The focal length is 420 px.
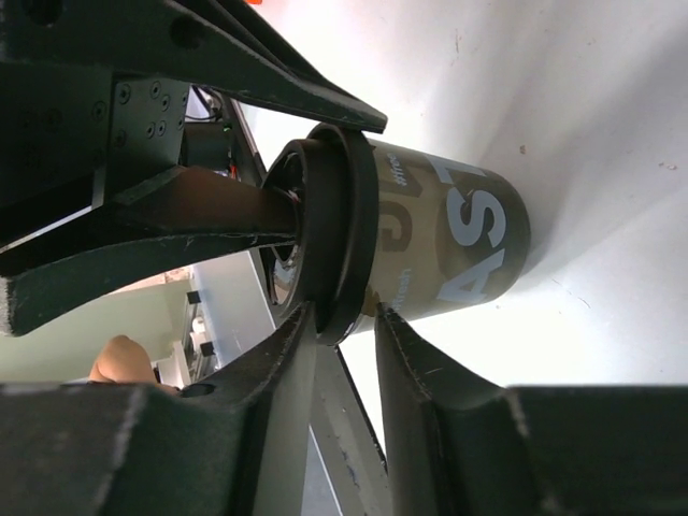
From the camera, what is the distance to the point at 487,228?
0.170 metres

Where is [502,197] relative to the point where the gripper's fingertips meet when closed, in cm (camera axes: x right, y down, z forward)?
(6.8, -4.4, 3.3)

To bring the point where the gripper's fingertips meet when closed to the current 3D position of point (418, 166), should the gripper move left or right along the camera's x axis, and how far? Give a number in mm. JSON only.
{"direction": "right", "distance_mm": 27}

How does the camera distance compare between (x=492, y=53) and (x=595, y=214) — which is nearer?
(x=595, y=214)

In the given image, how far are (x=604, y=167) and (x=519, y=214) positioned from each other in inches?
1.47

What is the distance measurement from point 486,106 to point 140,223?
0.551 ft

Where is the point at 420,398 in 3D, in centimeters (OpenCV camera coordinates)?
(1.1, 2.2, 6.6)

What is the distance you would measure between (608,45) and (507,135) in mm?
53

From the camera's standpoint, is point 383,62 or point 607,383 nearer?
point 607,383

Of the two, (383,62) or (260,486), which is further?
(383,62)

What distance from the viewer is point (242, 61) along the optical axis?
0.116 meters

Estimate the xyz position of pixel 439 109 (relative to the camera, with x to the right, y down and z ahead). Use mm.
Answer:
(51, -86, 237)

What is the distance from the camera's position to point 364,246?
0.136 metres

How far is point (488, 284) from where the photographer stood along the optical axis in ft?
0.591

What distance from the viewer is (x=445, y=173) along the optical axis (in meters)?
0.165

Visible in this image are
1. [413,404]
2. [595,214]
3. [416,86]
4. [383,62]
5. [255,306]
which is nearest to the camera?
[413,404]

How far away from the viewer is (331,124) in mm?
146

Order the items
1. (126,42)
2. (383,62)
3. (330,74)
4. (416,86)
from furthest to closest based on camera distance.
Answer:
(330,74), (383,62), (416,86), (126,42)

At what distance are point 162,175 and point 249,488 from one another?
139 millimetres

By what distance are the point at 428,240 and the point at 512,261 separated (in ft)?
0.181

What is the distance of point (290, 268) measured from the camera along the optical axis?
16.5cm

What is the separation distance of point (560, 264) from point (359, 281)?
10.4 centimetres

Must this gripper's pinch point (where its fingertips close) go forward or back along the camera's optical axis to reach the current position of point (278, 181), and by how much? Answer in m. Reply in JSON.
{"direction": "forward", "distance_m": 0.032}

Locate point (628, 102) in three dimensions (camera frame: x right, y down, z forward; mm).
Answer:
(104, -59, 154)

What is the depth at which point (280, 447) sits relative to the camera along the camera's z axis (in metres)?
0.071

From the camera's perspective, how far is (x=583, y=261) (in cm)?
17.8

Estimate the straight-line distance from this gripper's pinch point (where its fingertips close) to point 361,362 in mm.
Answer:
216
